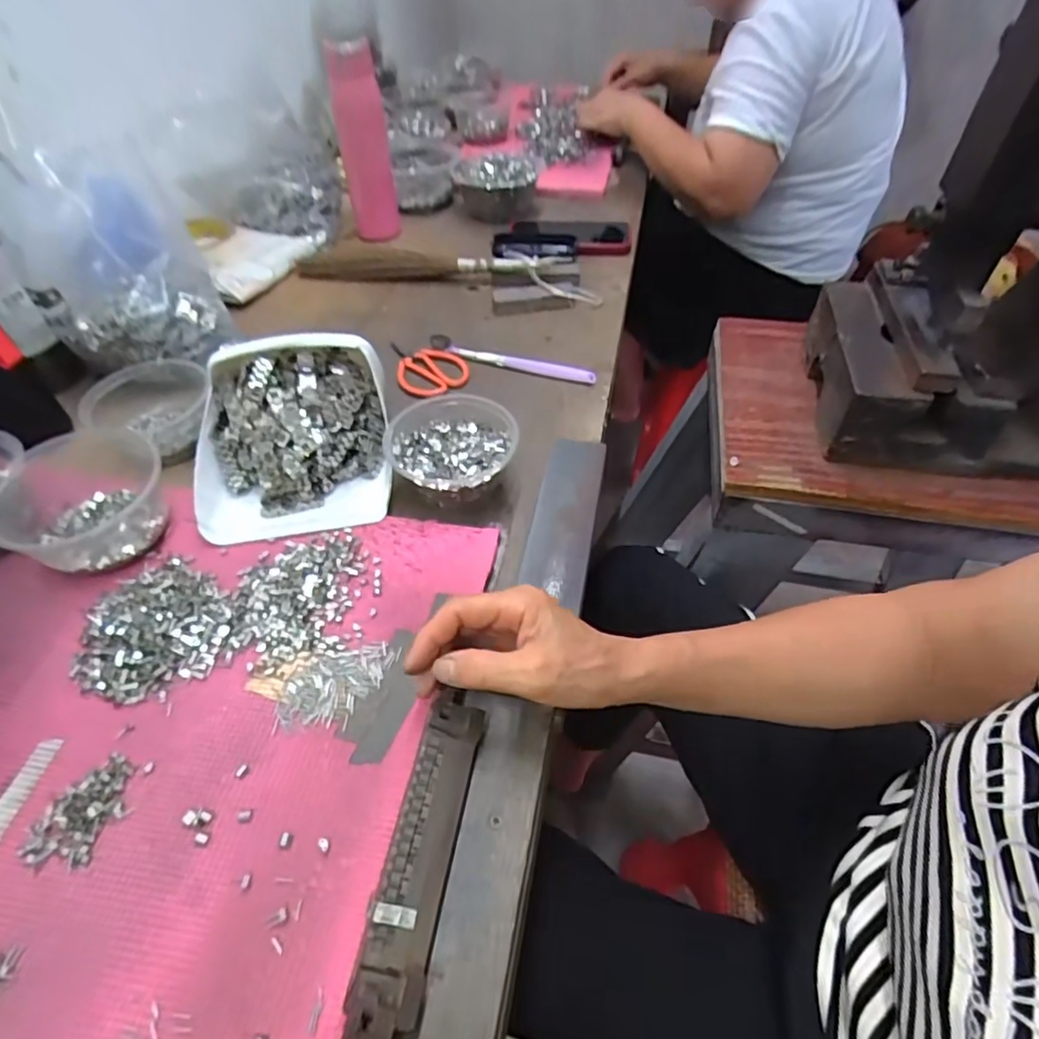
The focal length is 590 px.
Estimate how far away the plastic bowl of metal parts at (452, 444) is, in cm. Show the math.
Opposite edges: (385, 444), (518, 444)
Actual size across the view ≈ 10.9 cm
Apparent size = 518 - 385 = 133 px
Depth = focal length × actual size / apparent size = 590 × 10.9 / 133 = 48.4 cm
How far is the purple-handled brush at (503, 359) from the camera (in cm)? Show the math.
Opposite edges: (430, 342), (595, 382)
Actual size across the view ≈ 17.6 cm
Apparent size = √((595 - 430)² + (382 - 342)²) = 170 px
Depth = focal length × actual size / apparent size = 590 × 17.6 / 170 = 61.1 cm
